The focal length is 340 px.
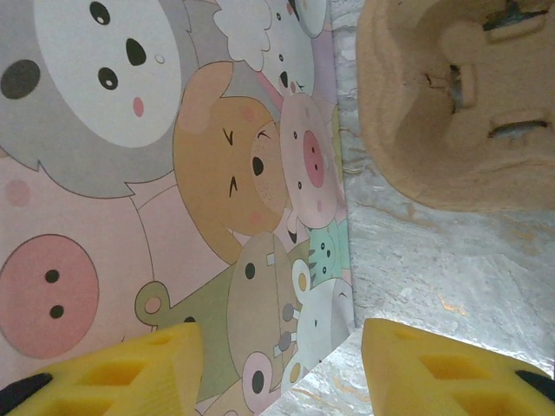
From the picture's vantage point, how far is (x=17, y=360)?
74 millimetres

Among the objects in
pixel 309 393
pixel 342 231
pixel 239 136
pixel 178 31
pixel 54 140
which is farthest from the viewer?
pixel 309 393

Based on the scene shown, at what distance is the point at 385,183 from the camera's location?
0.613 feet

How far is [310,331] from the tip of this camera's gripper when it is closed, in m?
0.08

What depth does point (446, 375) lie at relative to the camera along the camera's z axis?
7.2cm

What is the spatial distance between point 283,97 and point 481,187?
9.2 cm

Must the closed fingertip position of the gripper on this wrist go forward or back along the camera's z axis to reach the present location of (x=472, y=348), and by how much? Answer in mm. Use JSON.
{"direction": "back", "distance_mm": 22}

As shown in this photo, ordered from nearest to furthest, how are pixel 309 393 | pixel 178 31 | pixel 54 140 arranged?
pixel 54 140, pixel 178 31, pixel 309 393

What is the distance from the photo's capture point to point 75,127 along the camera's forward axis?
0.08 m

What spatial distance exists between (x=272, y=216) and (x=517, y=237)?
0.367 feet

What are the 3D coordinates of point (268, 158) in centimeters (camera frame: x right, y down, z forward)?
(-0.4, -2.2, 14.8)

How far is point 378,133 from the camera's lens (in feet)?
0.43

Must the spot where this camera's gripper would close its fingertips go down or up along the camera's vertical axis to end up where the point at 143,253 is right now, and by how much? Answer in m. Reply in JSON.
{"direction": "up", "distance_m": 0.022}

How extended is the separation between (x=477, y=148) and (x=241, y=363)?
5.08 inches

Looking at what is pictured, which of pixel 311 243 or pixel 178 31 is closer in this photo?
pixel 178 31

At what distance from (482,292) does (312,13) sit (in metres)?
0.17

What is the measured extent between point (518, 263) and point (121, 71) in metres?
0.18

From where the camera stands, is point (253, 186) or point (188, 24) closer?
point (188, 24)

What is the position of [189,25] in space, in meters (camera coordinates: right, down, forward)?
(-0.030, -0.062, 0.114)

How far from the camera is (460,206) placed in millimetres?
118

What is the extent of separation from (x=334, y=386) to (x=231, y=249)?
14.2cm

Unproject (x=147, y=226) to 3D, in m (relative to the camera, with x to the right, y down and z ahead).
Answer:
(-0.039, 0.005, 0.100)

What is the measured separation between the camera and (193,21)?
11.5 centimetres

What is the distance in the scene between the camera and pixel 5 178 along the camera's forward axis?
7.3cm

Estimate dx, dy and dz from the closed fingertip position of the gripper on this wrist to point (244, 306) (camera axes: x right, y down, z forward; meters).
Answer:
(-0.015, 0.003, 0.039)

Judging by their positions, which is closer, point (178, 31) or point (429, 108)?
point (178, 31)

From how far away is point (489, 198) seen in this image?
0.368 feet
